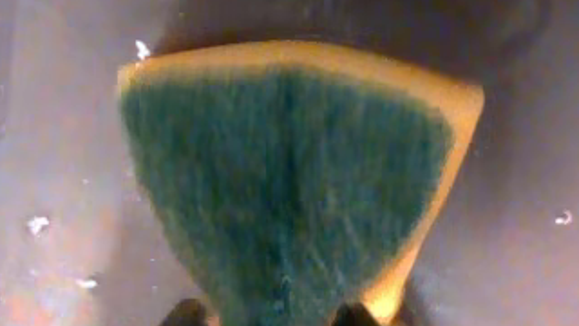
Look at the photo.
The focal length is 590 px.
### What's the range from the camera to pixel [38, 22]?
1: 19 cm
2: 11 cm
2

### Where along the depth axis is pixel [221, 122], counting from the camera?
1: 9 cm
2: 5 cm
1

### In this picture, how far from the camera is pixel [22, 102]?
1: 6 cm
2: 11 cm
2

